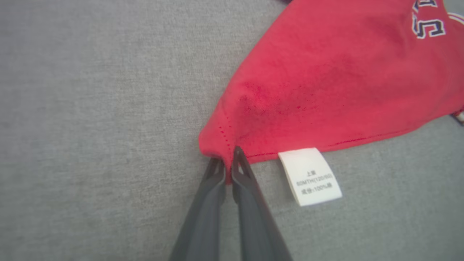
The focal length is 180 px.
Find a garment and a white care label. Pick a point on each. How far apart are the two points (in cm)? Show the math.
Garment: at (348, 75), depth ≈ 12.2 cm
White care label: at (313, 182), depth ≈ 9.5 cm
Gap across the image ≈ 7.5 cm
Depth gap = 12.2 - 9.5 = 2.7 cm
Distance = sqrt(gap across the image^2 + depth gap^2) = sqrt(7.5^2 + 2.7^2) = 8.0 cm
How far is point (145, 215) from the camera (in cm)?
8.8
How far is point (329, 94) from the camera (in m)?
0.121
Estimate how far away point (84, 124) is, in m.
0.094
